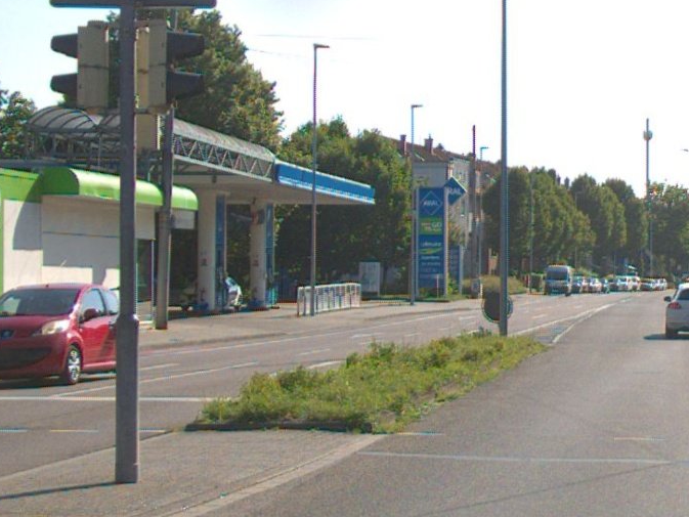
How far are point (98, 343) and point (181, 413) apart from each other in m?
7.33

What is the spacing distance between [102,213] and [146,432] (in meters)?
31.2

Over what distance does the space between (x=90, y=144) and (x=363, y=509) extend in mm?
44818

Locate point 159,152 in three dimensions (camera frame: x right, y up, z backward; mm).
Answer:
(-5449, 3027, -51077)

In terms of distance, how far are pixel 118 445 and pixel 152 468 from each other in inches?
92.5

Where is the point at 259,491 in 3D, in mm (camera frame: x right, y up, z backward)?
(-573, -1535, -11629)

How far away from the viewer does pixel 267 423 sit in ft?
53.5

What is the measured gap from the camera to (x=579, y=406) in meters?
18.7

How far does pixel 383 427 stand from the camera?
16168 millimetres

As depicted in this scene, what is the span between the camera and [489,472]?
1262 cm

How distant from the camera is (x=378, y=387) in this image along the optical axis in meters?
18.8

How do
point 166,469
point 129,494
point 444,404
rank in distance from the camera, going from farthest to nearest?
point 444,404
point 166,469
point 129,494

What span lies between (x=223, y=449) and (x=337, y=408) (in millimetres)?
2609

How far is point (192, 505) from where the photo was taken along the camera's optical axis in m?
11.0

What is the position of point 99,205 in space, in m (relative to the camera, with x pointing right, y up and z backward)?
(-6.57, 1.37, -46.68)

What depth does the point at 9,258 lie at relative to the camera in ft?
133

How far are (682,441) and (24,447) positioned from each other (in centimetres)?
580

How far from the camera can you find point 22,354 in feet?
80.8

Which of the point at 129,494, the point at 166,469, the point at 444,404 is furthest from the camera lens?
the point at 444,404

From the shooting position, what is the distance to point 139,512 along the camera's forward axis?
418 inches

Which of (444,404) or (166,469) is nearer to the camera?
(166,469)

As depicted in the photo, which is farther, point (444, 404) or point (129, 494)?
point (444, 404)
